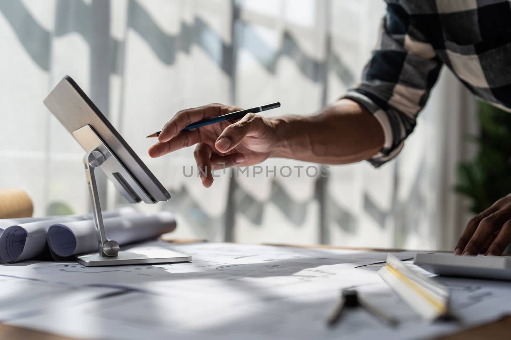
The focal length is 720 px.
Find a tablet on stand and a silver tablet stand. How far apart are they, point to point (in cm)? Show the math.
Tablet on stand: pixel (113, 168), depth ≈ 87.5 cm
Silver tablet stand: pixel (129, 191), depth ≈ 91.2 cm
Gap in the image plane ≈ 3.3 cm
Depth gap = 91.2 - 87.5 = 3.7 cm
Total distance = √(gap in the image plane² + depth gap²) = √(3.3² + 3.7²) = 5.0 cm
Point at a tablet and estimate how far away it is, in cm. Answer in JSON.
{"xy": [125, 156], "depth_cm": 83.5}
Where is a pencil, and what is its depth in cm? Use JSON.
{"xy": [226, 117], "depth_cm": 91.8}
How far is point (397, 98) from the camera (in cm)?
119.0
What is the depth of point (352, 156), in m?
1.181
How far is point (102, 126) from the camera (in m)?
0.830
